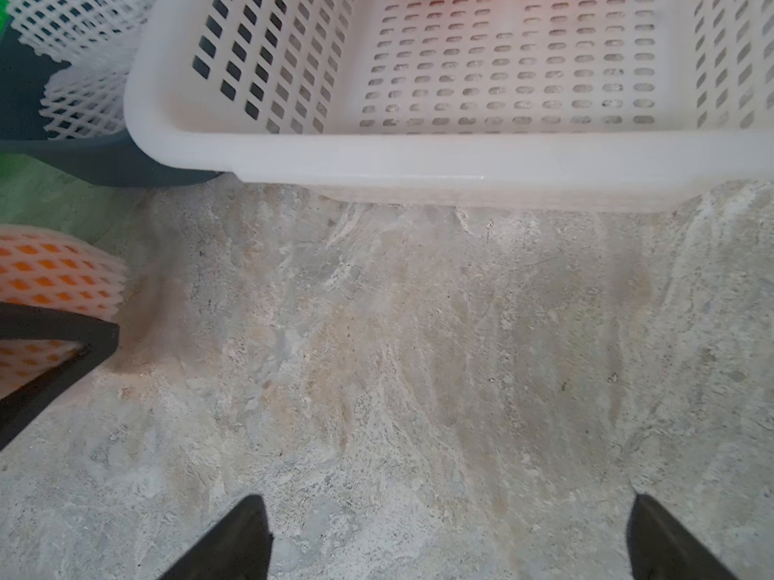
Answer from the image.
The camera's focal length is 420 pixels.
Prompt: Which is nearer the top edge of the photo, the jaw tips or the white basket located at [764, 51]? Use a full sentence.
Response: The white basket located at [764, 51] is nearer the top of the photo than the jaw tips.

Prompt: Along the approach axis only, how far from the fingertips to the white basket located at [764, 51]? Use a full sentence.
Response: The axial distance from the jaws to the white basket located at [764, 51] is 12 cm.

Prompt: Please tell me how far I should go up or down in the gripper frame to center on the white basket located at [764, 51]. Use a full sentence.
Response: The TCP, moving up or down in the tool frame to center on the white basket located at [764, 51], needs to go 9 cm up.

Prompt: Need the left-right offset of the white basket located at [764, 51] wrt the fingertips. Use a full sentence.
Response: The lateral offset of the white basket located at [764, 51] from the gripper fingertips is 12 cm right.

